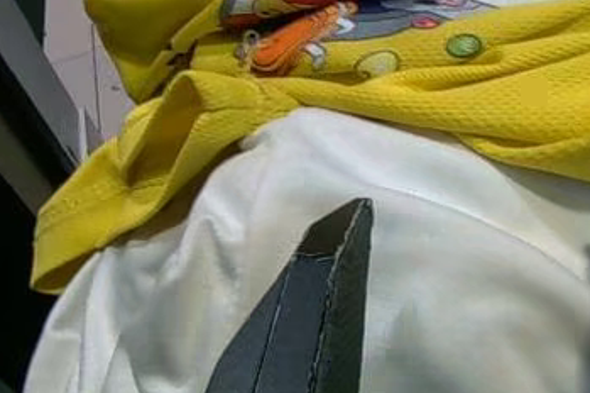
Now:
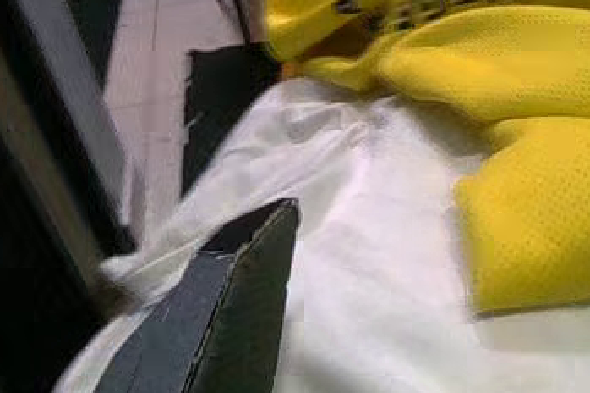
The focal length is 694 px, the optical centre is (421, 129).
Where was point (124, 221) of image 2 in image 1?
hidden
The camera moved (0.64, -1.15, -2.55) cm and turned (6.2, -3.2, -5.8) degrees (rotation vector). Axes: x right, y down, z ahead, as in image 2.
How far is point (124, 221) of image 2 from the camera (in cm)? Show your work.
Same point in image 1: hidden, so can't triangulate
Depth by eye ≈ 108.5 cm
